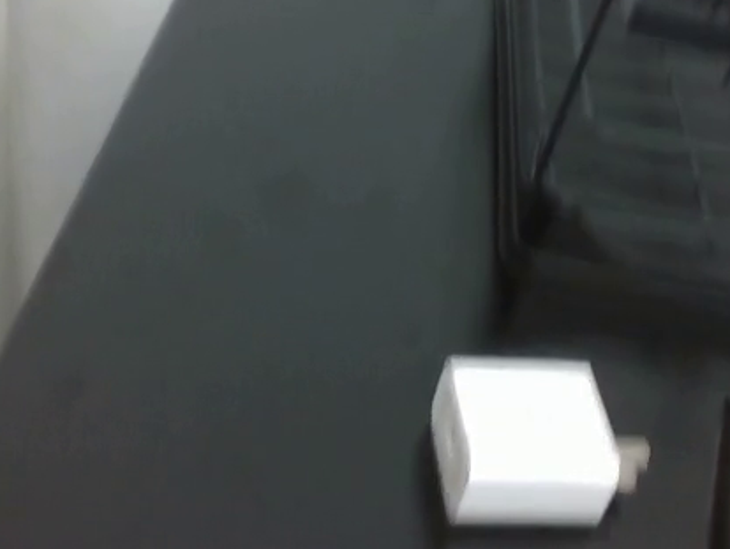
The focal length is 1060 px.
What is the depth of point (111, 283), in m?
0.415
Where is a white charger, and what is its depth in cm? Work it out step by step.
Location: (521, 443)
Endpoints: (539, 526), (541, 358)
Size in pixels = sqrt((541 - 539)^2 + (526 - 358)^2) = 168 px
Real size ≈ 5.7 cm
Depth = focal length * real size / size in pixels = 1060 * 5.7 / 168 = 36.0 cm
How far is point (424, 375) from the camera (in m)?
0.410
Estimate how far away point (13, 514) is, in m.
0.331
